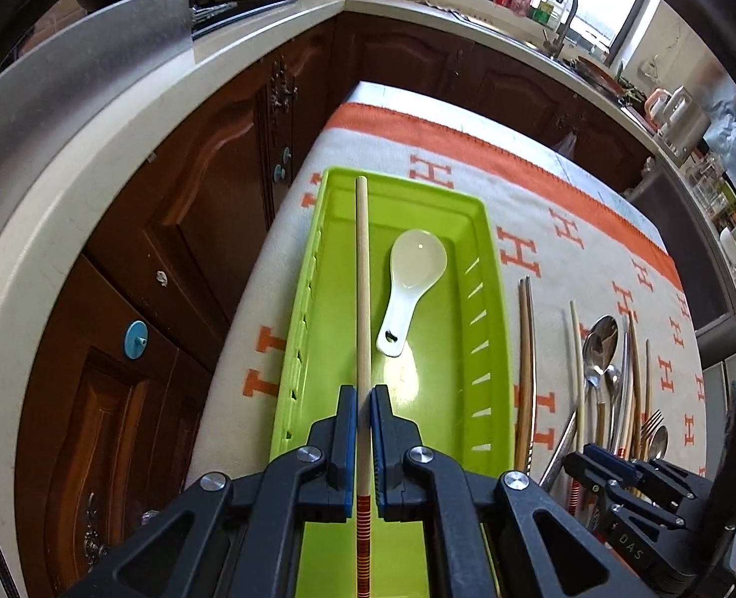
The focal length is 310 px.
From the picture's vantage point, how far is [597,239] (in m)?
0.310

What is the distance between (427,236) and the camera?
8.76 inches

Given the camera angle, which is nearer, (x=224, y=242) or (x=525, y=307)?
(x=525, y=307)

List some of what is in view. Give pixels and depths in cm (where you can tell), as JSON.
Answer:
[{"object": "green tray", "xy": [488, 260], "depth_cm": 19.0}, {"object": "patterned cloth", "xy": [459, 145], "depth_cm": 32.5}, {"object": "red-striped handle", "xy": [363, 553]}]

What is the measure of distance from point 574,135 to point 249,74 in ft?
3.059

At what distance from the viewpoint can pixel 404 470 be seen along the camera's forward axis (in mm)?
75

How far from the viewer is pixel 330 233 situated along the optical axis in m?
0.221

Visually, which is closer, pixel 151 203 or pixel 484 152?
pixel 151 203

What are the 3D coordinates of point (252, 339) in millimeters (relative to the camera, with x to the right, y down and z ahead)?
(-71, 24, 178)

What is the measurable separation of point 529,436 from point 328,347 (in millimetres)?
153

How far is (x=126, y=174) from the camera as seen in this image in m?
0.144

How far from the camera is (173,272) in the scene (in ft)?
0.916

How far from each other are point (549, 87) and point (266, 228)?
2.857 feet

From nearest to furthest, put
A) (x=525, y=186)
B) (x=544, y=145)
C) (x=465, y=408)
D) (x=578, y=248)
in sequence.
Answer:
(x=465, y=408) → (x=578, y=248) → (x=525, y=186) → (x=544, y=145)

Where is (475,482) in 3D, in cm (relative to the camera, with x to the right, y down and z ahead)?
(3.0, 5.0, 7.0)

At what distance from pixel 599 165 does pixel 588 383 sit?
0.990m

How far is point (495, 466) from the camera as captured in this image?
0.433 feet

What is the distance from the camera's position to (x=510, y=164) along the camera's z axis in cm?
33.4
